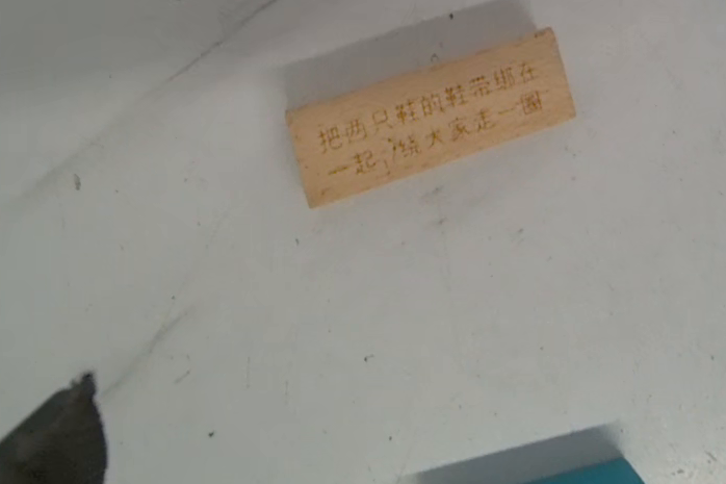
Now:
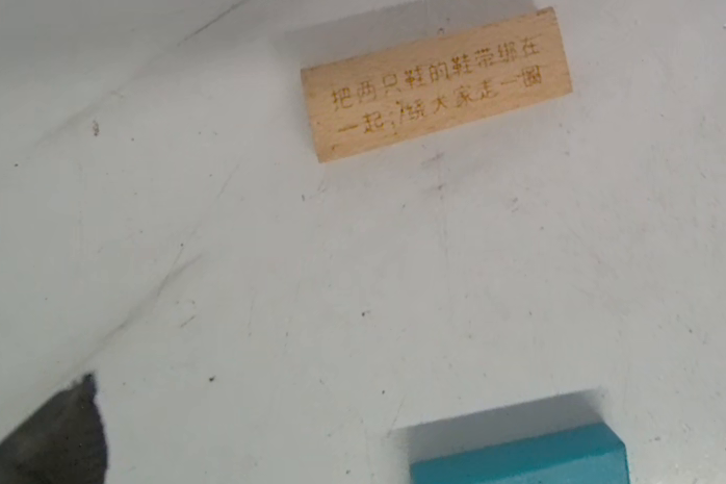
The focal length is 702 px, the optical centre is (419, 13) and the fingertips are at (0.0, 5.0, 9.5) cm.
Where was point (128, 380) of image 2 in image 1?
[125, 440]
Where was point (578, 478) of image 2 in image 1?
out of view
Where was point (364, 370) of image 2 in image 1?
[369, 416]
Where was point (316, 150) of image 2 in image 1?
[306, 194]
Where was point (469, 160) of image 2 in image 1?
[470, 193]
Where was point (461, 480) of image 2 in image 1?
out of view
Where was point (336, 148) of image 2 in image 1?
[327, 191]
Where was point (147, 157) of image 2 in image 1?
[132, 209]
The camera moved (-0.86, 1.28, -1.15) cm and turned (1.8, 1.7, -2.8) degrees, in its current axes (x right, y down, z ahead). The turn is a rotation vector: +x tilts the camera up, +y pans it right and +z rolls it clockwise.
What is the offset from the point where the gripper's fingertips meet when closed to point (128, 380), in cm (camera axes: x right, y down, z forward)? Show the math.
In image 1: (125, 440)
Lens distortion: small
Without the rotation = (125, 440) rotated by (-1.8, -1.7, 2.8) degrees = (72, 461)
Parallax in y = 461 − 380 = 81 px
Pixels from centre = 461 − 13 = 448 px
Depth = (focal length × move down − pixels from centre × move ahead) / parallax = (702 × 1.28 − 448 × (-1.15)) / 81 = (898.56 − (-515.2)) / 81 = 1413.76 / 81 = 17.5 cm
Right of the camera ≈ -7.3 cm
Down from the camera ≈ 8.5 cm
From the fingertips = (right, down, depth) − fingertips = (-7.3, 8.5, 17.5) − (0.0, 5.0, 9.5) = (-7.3, 3.5, 8.0) cm
Between the fingers? no
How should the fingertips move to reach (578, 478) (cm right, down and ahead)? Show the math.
In image 1: out of view, so can't triangulate
Depth ≈ 19.1 cm
Right of the camera ≈ 4.3 cm
Down from the camera ≈ 11.8 cm
From the fingertips = (right, down, depth) − fingertips = (4.3, 11.8, 19.1) − (0.0, 5.0, 9.5) = (4.3, 6.8, 9.6) cm
Between the fingers? no
